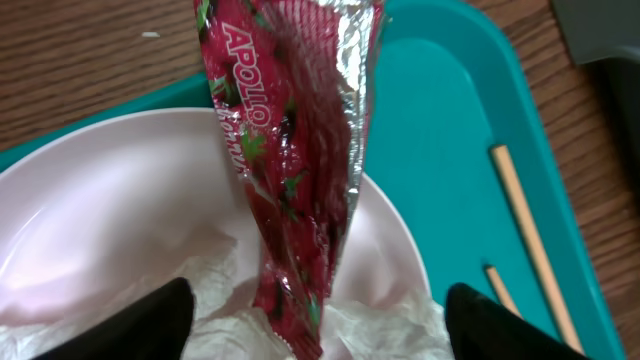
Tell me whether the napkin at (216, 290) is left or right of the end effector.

Confirmed: left.

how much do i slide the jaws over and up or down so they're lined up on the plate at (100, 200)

Move 8 centimetres to the left and 1 centimetre up.

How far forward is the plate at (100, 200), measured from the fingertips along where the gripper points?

4 centimetres ahead.

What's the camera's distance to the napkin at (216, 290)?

13 centimetres or so.

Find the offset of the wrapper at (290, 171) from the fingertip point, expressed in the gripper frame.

The wrapper at (290, 171) is 1 centimetre to the left, 3 centimetres up and 3 centimetres forward.

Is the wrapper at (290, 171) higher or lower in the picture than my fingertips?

In the picture, the wrapper at (290, 171) appears higher than the fingertips.

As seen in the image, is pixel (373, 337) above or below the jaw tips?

Pixel (373, 337) appears below the jaw tips in the image.

